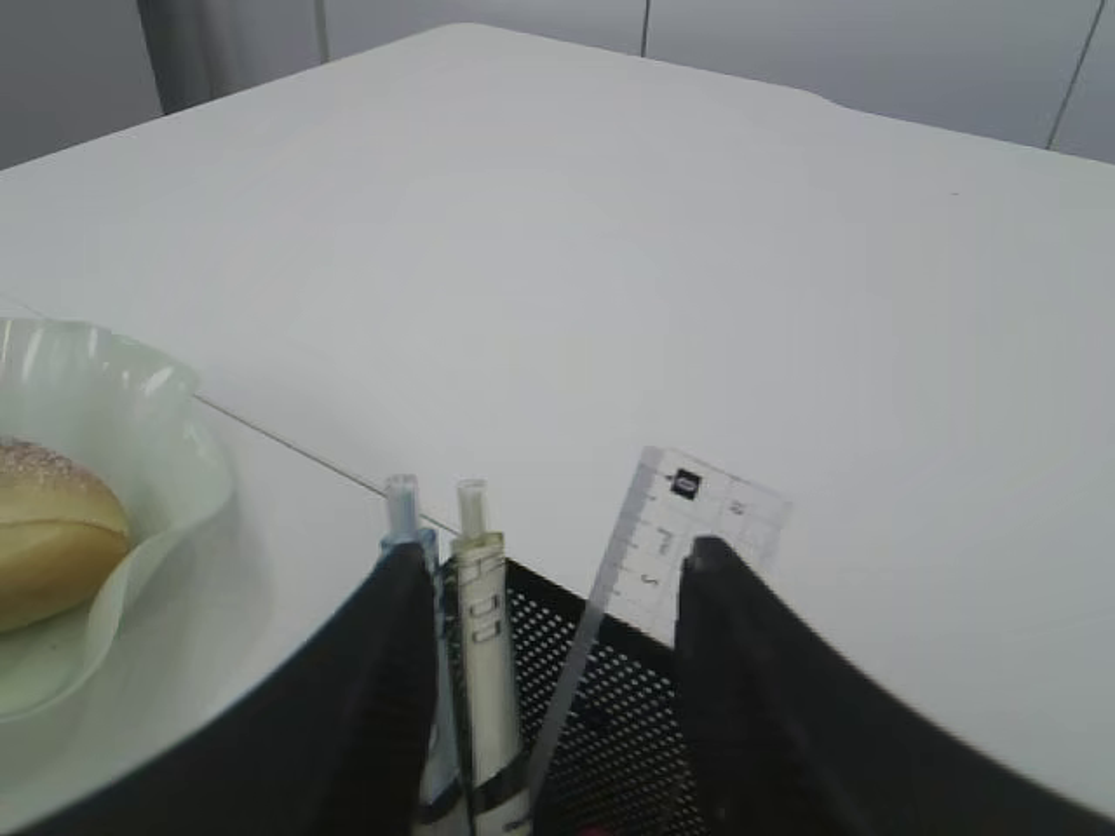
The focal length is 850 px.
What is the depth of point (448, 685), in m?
0.163
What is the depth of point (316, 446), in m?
0.374
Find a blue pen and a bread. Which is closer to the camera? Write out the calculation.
Blue pen: at (443, 810), depth ≈ 16.0 cm
Bread: at (63, 523), depth ≈ 26.8 cm
Comparison: 16.0 < 26.8
Closer to the camera: blue pen
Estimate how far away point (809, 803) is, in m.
0.066
